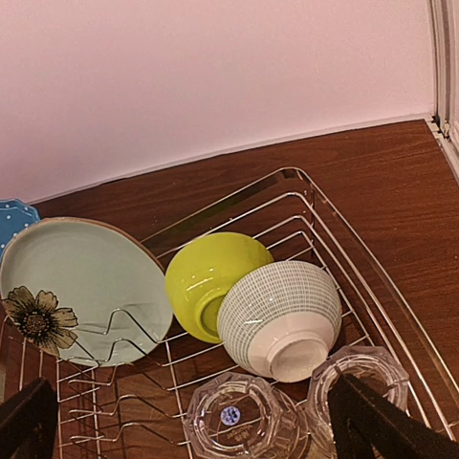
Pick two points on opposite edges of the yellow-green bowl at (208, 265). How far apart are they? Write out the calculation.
Physical size ~ 9.8 cm
Opposite edges: (180, 324), (239, 234)
Size in pixels = sqrt((239 - 180)**2 + (324 - 234)**2) = 108 px
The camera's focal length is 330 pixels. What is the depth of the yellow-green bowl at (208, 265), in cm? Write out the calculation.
Depth = focal length * physical size / size in pixels = 330 * 9.8 / 108 = 29.9 cm
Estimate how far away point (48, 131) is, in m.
0.663
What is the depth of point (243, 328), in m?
0.239
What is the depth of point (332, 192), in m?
0.409
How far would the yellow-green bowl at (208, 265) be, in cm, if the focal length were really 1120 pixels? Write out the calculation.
Depth = focal length * physical size / size in pixels = 1120 * 9.8 / 108 = 101.6 cm
